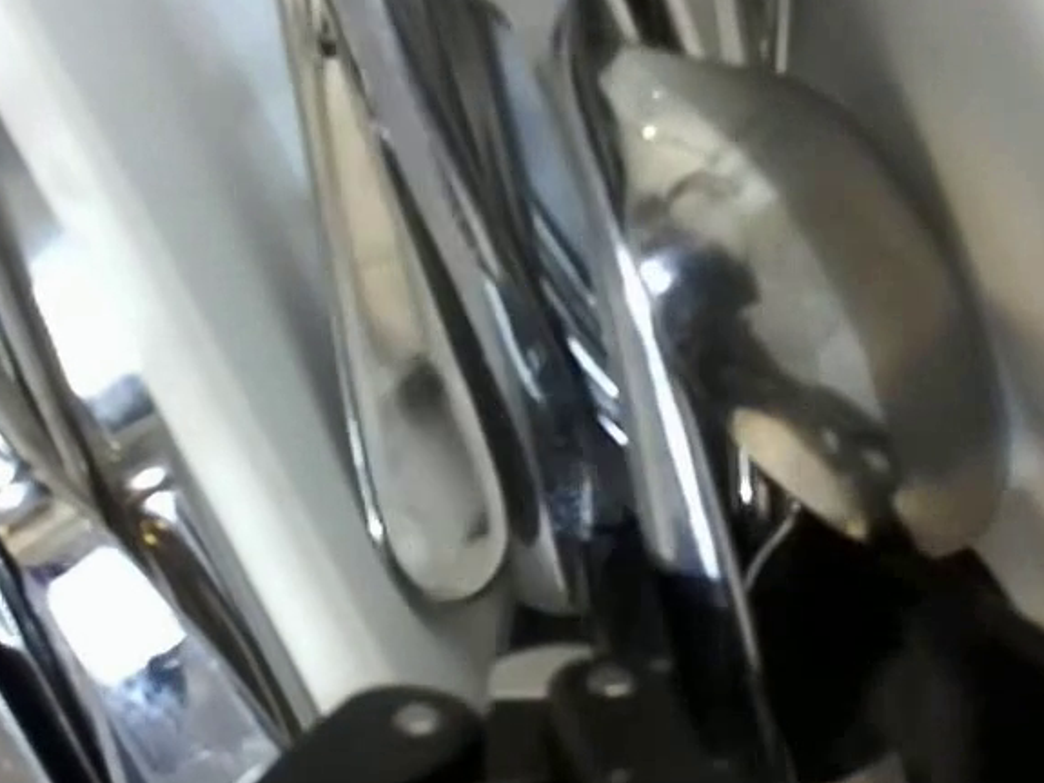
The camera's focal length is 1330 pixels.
Is the claim 'the shiny spoon bowl seen at <814, 286> is not on the right side of the photo' correct? -> no
To centre the shiny spoon bowl seen at <814, 286> in the photo, should the shiny spoon bowl seen at <814, 286> be slid left or right, as seen from the camera? -> left
